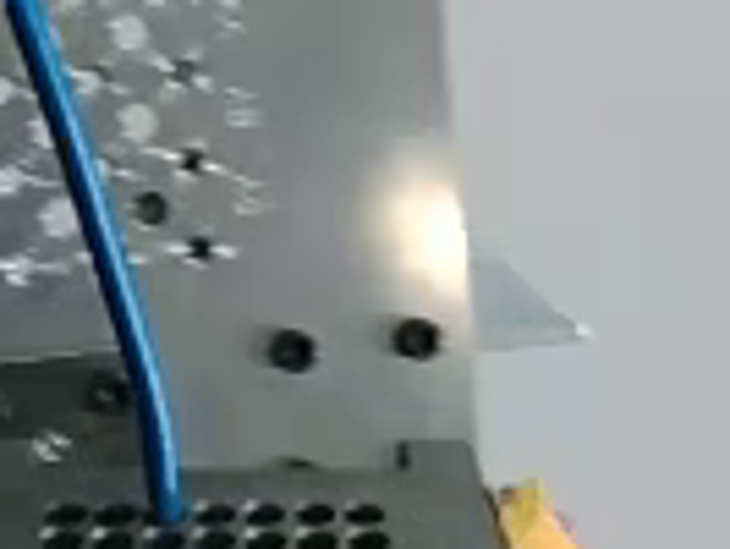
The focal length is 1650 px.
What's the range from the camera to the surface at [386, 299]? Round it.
Approximately 38 cm.
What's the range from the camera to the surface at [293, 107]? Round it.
Approximately 37 cm.
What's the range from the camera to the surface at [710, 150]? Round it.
Approximately 44 cm.
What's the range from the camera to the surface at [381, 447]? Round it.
Approximately 38 cm.
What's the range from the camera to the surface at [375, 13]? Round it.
Approximately 38 cm.
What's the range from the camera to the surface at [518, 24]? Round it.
Approximately 42 cm.
